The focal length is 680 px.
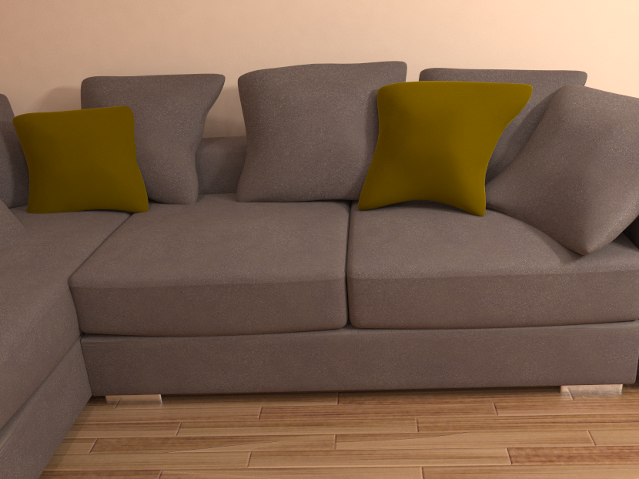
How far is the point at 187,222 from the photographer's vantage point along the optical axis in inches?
111

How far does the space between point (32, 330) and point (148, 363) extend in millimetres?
486

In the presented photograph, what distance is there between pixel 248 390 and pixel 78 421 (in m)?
0.65

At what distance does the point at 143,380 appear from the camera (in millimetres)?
2568

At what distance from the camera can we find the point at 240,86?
3.15m

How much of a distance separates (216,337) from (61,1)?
2.08 metres

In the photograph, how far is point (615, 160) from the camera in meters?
2.30

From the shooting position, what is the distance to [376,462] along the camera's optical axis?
7.32 ft

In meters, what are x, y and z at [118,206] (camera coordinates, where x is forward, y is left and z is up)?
(3.07, 0.90, 0.15)

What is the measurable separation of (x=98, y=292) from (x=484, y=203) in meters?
1.48

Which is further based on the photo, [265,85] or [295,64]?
[295,64]

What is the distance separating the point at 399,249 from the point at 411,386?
508mm

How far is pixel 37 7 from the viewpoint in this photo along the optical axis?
3504mm

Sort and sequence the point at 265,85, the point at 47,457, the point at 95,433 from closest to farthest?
the point at 47,457
the point at 95,433
the point at 265,85

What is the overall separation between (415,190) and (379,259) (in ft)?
1.57

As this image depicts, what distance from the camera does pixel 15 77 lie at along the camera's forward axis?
12.0 ft

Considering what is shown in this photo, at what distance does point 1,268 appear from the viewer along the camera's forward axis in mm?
2485

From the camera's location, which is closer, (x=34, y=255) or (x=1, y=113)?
(x=34, y=255)

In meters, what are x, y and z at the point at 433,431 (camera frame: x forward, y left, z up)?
(2.36, -0.40, -0.67)

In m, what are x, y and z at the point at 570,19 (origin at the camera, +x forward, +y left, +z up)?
(3.36, -1.23, 1.08)

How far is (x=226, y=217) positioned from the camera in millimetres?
2836

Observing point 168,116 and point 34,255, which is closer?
point 34,255

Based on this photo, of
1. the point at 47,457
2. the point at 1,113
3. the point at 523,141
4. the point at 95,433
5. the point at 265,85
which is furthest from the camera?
the point at 1,113
